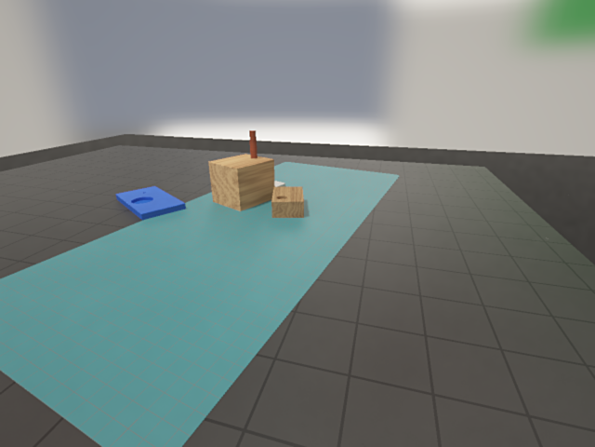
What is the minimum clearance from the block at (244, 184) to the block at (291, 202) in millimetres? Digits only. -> 8
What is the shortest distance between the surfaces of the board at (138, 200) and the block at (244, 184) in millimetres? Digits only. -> 44
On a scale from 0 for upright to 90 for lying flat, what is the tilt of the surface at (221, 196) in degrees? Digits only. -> 0
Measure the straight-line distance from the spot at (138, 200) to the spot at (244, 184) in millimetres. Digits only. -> 173
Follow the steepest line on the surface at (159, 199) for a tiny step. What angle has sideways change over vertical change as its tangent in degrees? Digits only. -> 90
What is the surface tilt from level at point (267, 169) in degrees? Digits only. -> 90
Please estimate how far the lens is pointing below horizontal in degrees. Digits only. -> 24
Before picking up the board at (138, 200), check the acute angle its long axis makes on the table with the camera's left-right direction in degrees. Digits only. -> 47
